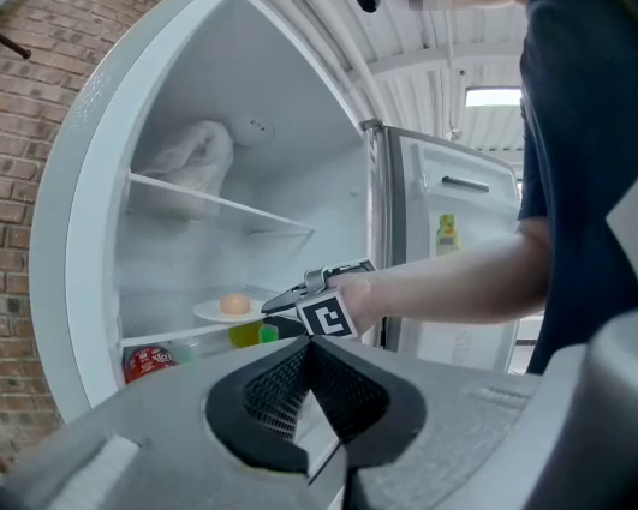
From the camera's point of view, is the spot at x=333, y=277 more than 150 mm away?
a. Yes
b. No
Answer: a.
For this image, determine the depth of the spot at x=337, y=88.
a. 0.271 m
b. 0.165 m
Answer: a.
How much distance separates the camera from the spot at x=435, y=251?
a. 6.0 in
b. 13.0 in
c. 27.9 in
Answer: b.
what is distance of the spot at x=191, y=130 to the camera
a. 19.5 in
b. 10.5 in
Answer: b.
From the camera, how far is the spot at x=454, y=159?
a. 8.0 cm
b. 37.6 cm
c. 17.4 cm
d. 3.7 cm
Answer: b.
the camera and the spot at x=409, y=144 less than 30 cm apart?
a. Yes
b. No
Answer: b.
